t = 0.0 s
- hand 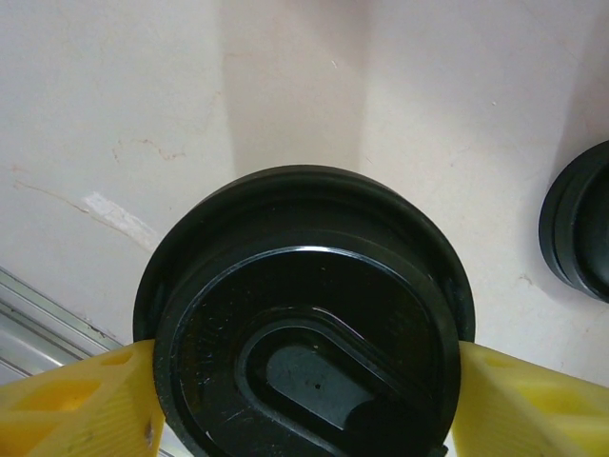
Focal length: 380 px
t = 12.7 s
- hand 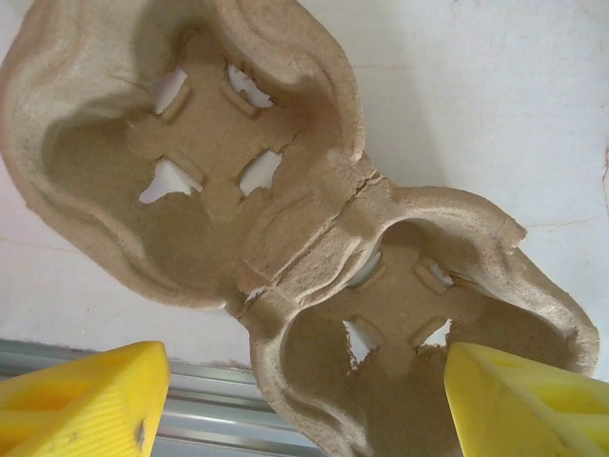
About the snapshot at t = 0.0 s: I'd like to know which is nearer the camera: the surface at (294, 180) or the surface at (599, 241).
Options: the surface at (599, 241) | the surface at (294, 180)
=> the surface at (294, 180)
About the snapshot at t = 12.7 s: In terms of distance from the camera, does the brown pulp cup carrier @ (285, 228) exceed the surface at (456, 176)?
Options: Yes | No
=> No
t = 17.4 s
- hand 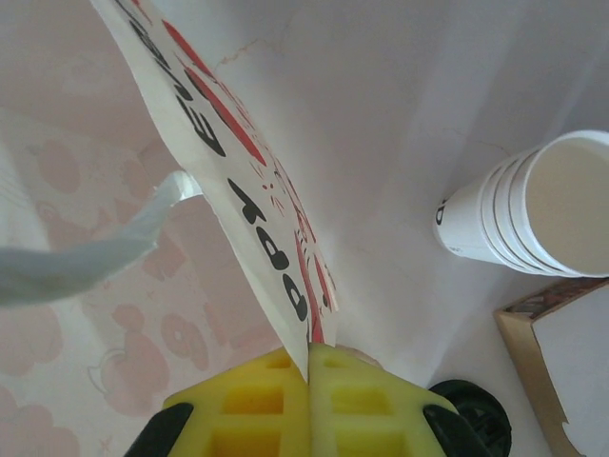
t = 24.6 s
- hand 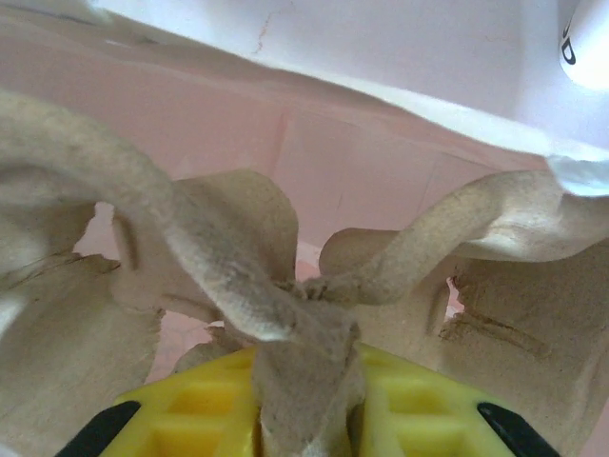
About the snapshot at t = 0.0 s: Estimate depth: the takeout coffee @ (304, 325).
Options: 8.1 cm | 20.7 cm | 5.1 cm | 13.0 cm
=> 8.1 cm
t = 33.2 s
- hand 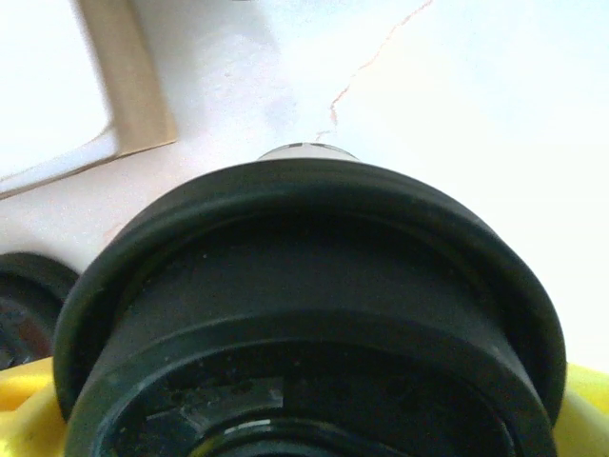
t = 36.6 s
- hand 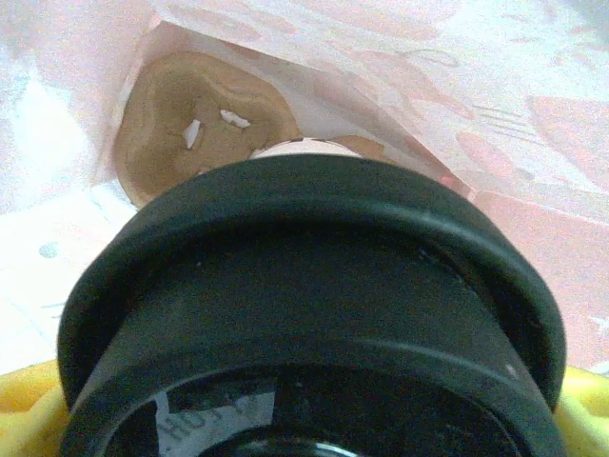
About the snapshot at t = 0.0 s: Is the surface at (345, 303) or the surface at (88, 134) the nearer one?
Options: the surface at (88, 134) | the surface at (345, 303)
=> the surface at (345, 303)
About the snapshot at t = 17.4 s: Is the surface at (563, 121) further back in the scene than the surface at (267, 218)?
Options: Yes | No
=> Yes
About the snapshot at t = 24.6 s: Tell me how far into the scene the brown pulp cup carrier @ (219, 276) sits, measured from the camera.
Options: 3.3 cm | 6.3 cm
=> 6.3 cm
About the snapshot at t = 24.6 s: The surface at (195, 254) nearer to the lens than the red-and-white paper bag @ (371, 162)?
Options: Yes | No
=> Yes
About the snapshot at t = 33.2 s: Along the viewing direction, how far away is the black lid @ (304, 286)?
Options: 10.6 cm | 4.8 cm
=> 4.8 cm
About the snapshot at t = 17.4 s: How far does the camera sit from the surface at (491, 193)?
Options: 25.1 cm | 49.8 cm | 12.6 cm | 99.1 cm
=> 25.1 cm
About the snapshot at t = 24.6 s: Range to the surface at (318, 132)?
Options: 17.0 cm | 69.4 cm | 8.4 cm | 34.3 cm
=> 34.3 cm
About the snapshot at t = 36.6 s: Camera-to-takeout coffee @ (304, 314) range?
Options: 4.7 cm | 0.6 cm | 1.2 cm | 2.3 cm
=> 4.7 cm
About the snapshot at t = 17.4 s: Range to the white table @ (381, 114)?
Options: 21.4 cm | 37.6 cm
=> 37.6 cm
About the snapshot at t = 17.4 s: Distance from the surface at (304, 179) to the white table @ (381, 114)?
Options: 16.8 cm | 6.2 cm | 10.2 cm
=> 10.2 cm
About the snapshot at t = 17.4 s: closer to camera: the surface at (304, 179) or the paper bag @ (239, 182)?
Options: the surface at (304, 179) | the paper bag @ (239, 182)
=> the paper bag @ (239, 182)
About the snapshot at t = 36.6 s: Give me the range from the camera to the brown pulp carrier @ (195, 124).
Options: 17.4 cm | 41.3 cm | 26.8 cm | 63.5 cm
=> 26.8 cm
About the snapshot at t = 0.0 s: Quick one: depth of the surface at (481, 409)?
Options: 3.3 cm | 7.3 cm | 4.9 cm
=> 7.3 cm
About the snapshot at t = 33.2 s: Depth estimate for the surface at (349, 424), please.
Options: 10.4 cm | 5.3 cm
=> 5.3 cm
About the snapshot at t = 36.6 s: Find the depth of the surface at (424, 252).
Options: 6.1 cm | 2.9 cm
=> 6.1 cm
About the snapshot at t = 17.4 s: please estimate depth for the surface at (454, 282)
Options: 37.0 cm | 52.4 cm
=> 37.0 cm
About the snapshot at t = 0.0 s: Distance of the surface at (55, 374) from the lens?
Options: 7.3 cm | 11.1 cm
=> 7.3 cm
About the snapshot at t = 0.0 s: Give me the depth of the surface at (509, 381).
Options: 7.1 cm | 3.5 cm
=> 7.1 cm
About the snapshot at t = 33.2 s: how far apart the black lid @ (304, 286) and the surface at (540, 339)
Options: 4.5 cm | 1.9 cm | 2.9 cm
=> 4.5 cm
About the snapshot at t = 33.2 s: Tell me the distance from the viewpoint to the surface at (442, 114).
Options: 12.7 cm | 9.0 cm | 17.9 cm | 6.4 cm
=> 17.9 cm
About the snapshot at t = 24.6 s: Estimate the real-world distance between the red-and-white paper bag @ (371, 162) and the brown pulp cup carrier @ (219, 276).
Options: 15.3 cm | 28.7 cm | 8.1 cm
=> 28.7 cm
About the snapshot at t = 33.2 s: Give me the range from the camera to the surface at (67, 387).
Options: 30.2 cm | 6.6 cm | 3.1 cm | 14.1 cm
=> 6.6 cm
